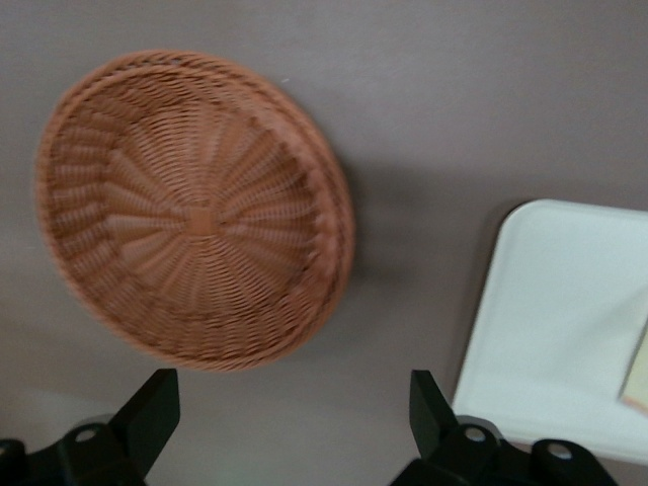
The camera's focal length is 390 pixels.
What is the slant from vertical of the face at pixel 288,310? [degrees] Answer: 36
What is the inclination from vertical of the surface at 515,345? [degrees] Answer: 89
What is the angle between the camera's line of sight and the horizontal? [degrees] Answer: 70
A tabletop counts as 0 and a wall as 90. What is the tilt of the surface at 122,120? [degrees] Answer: 59
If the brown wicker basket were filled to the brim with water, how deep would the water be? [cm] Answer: 4.6
